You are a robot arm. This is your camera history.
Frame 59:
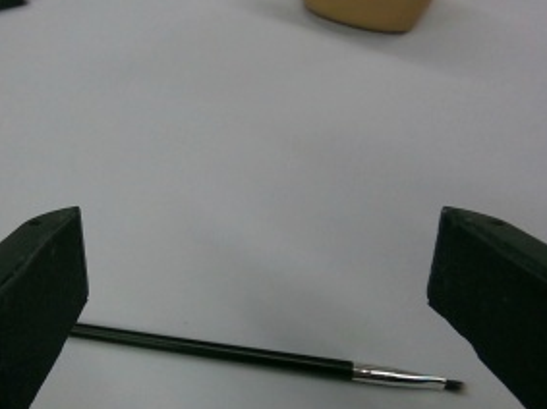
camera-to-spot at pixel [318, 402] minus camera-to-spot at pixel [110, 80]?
Close to -90 mm.
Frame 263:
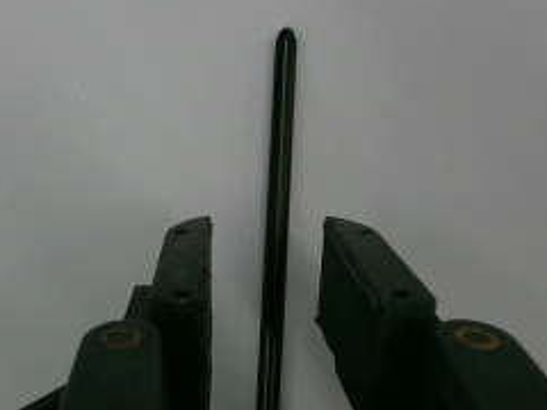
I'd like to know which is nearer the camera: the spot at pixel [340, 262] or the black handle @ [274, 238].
Should be the spot at pixel [340, 262].
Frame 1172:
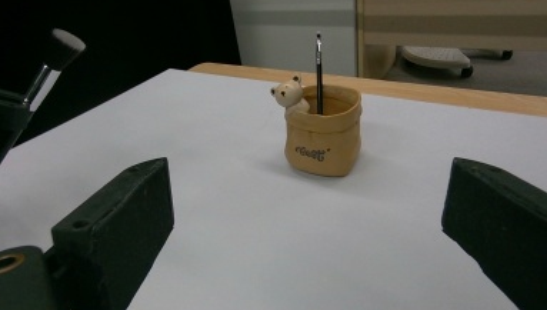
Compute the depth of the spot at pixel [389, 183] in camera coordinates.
About 309 mm.
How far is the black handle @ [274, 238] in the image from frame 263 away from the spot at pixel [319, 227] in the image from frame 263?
approx 12 mm
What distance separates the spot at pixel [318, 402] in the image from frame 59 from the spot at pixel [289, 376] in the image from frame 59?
approx 12 mm
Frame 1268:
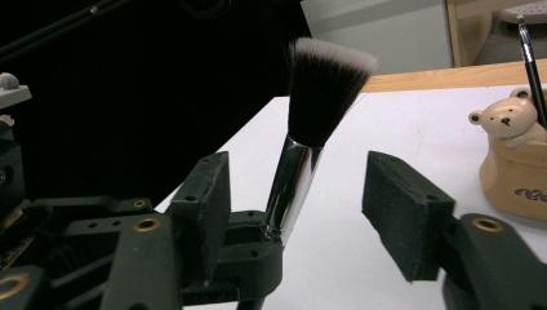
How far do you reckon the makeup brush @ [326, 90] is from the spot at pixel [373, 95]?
Straight line: 423 mm.
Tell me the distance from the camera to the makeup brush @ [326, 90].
The camera is 83 mm from the makeup brush @ [326, 90].
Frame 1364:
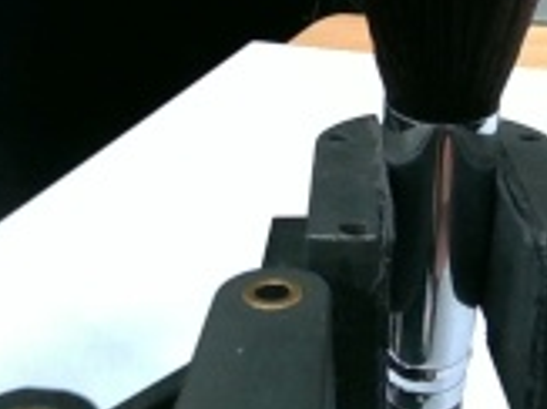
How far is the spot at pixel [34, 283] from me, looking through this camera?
487 mm or so.
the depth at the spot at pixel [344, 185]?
About 87 mm.
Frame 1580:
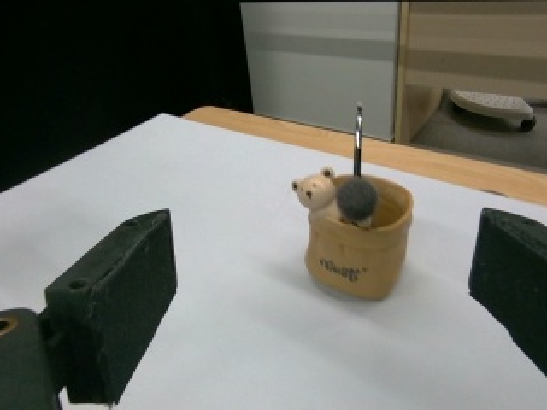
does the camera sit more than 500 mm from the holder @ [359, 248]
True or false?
False.
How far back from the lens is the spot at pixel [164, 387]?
It's about 262 mm away.
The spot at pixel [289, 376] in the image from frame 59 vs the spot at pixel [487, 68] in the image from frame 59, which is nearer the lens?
the spot at pixel [289, 376] in the image from frame 59
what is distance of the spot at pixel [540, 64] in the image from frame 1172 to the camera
I'd estimate 1690 mm.
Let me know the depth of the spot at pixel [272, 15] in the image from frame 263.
Approximately 138 mm.
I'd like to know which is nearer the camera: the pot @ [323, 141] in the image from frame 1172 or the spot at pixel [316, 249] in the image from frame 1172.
Looks like the spot at pixel [316, 249] in the image from frame 1172.
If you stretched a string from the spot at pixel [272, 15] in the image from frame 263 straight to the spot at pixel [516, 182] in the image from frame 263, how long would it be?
Roughly 79 mm.
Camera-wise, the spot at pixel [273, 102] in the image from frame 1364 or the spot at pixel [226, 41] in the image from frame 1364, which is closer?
The closer one is the spot at pixel [273, 102] in the image from frame 1364.
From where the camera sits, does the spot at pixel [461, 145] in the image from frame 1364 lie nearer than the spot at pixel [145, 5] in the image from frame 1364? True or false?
True.
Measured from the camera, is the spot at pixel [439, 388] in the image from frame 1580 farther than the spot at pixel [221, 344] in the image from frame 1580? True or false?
False.
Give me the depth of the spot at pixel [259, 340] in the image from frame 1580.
It's about 281 mm away.
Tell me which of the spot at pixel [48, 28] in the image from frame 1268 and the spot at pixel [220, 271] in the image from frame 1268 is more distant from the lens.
That would be the spot at pixel [48, 28] in the image from frame 1268.
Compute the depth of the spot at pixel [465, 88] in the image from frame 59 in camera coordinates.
Close to 231 mm.
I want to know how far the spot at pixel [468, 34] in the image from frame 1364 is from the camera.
Depth: 79 mm.
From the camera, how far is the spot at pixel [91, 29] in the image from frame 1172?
About 1269 mm from the camera.
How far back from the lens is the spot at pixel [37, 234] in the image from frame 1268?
That's 110 mm.
